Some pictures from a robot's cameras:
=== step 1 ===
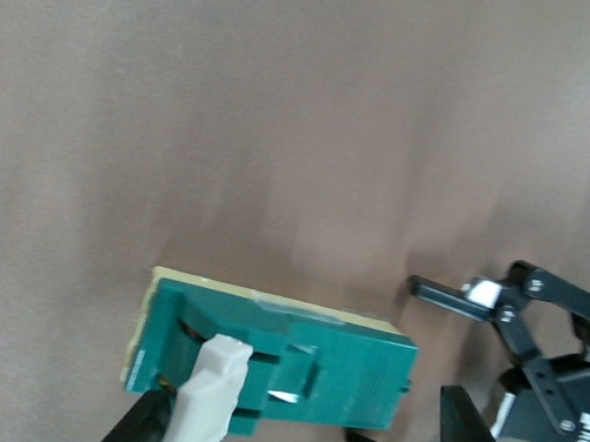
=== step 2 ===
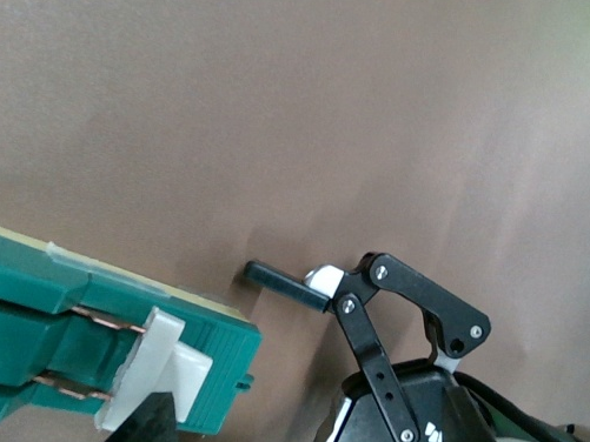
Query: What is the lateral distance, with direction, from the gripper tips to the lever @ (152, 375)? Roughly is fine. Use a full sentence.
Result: Centering the tool tip on the lever @ (152, 375) calls for a sideways translation of 49 millimeters left.
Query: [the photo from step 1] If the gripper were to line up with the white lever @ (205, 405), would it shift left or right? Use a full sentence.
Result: To grasp the white lever @ (205, 405), the jaws have to slide left.
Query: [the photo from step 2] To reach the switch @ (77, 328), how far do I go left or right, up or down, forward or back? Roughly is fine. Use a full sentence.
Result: For the jaws to reach the switch @ (77, 328), they need to travel 68 millimeters left, 33 millimeters up and 23 millimeters back.
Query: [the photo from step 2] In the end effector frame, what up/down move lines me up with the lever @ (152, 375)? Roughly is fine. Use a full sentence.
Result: In the wrist view, the vertical jog that puts the tool tip in line with the lever @ (152, 375) is 14 millimeters up.
